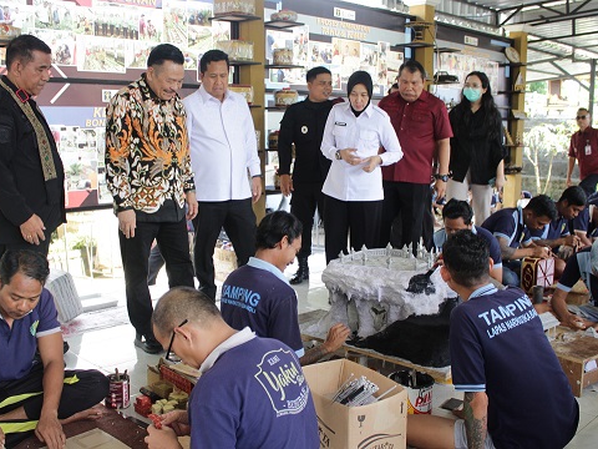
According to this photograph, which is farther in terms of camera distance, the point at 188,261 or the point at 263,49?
the point at 263,49

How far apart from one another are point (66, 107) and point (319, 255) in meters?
3.12

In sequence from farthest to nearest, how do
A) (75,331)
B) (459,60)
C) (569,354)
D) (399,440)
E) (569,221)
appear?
(459,60), (569,221), (75,331), (569,354), (399,440)

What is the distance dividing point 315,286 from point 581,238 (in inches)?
87.3

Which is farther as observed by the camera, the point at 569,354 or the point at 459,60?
the point at 459,60

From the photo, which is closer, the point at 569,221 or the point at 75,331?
the point at 75,331

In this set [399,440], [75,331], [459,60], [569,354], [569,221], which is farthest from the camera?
[459,60]

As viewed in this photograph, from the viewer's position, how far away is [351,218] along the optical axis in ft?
15.2

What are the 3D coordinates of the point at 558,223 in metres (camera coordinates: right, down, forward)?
(2.08, -0.01, 5.28)

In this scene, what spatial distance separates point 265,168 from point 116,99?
2.95 m

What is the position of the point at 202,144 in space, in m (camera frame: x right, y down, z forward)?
(-0.63, -0.52, 4.21)

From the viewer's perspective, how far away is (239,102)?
435 centimetres

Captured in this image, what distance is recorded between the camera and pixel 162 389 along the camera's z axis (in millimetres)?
3078

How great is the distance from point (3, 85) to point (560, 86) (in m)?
14.6

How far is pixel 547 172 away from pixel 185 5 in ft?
34.8

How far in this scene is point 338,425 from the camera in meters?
2.32

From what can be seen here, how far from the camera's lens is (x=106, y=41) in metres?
5.02

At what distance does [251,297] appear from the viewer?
248 centimetres

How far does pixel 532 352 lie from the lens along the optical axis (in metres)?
2.32

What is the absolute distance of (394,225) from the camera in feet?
17.9

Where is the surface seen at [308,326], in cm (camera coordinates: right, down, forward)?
(5, 60, 385)

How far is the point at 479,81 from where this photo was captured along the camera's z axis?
17.7 feet

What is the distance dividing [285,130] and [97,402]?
301cm
